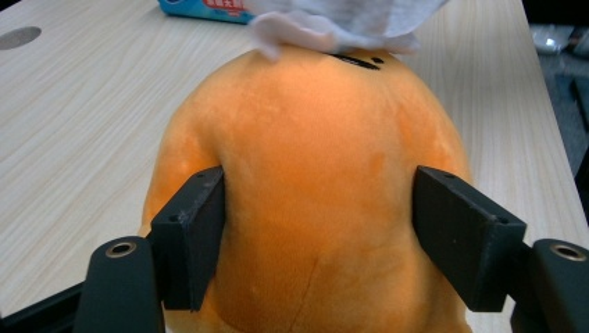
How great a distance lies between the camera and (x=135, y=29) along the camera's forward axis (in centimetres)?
32.1

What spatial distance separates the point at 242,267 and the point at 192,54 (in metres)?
0.25

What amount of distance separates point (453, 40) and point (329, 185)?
0.26 metres

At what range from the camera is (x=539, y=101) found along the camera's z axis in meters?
0.22

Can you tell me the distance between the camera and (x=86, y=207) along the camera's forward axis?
0.19 m

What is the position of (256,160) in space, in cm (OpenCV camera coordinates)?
(-1.1, -0.2, 8.5)

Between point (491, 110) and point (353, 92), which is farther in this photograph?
point (491, 110)

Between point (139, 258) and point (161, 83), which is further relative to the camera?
point (161, 83)

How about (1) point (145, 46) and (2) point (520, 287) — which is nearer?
(2) point (520, 287)

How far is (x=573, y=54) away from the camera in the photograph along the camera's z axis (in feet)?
4.16

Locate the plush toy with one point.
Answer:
(311, 193)

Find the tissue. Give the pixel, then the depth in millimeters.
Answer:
(347, 24), 95 millimeters

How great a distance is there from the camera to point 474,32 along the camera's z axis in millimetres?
276

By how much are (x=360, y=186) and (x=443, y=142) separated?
0.117 feet

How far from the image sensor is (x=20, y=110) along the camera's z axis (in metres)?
0.25

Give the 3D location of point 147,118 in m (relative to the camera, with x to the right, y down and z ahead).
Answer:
(-0.113, -0.037, 0.232)

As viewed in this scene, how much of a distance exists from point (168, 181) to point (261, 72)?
4.4 centimetres

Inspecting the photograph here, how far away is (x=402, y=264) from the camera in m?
0.08

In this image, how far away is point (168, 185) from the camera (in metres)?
0.09
